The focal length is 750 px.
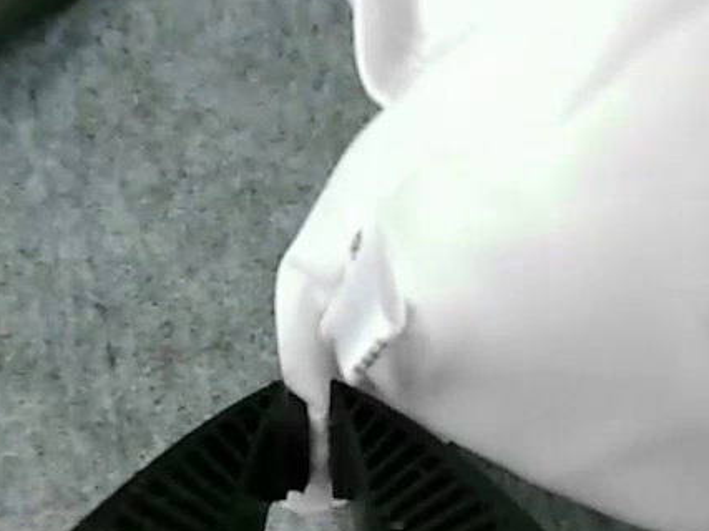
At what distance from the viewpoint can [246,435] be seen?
0.113 metres

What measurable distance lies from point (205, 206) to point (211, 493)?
0.187 ft

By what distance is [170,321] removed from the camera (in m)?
0.140

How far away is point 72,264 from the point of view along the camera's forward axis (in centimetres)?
14.3

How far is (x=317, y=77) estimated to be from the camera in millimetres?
132

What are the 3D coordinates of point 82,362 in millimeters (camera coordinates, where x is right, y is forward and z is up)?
(-52, 144, -19)

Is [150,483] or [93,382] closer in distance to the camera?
[150,483]

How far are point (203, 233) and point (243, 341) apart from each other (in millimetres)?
21

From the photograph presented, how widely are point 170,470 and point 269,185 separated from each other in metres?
0.054

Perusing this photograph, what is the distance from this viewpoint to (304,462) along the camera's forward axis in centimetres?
12.5

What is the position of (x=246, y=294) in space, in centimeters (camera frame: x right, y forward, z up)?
(-2.0, 13.7, -0.5)

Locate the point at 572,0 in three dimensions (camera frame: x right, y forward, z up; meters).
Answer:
(0.032, 0.111, 0.038)

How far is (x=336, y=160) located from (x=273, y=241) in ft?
0.060

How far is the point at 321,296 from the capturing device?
0.416ft

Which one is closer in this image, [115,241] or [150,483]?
[150,483]

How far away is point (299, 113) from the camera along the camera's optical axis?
0.133m

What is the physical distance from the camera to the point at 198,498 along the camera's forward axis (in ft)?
0.322

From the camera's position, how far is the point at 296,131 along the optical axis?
0.438 feet

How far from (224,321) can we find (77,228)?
0.033m
